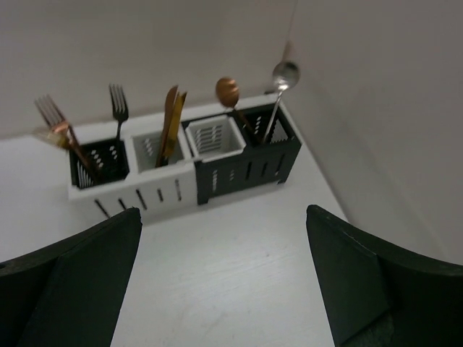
With x growing to the right, is centre_x minus the black fork located at (118,97)'s x greater than zero?
=> yes
If you had to nudge the black fork located at (118,97) out of the gripper's reach, which direction, left or right, in the camera frame would you nudge it?
=> left
